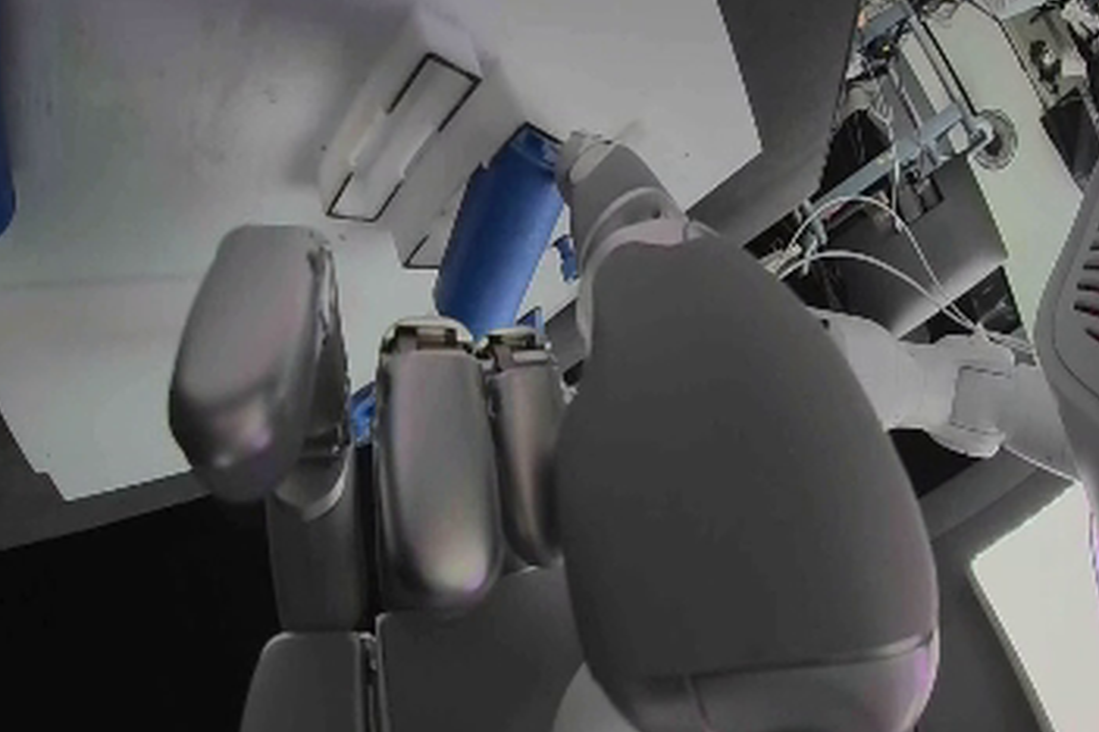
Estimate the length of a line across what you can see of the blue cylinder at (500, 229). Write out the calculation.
Actual span ≈ 3.0 cm
Endpoints: (458, 212), (545, 249)
Span in the image = sqrt((545 - 458)^2 + (249 - 212)^2) = 95 px
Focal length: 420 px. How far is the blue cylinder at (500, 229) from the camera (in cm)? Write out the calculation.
Distance from the camera = focal length * actual span / span in the image = 420 * 3.0 / 95 = 13.3 cm
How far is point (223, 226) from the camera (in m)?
0.101
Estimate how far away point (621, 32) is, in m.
0.134
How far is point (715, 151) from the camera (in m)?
0.268
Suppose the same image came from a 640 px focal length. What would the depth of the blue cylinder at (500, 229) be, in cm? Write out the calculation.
Distance from the camera = focal length * actual span / span in the image = 640 * 3.0 / 95 = 20.2 cm
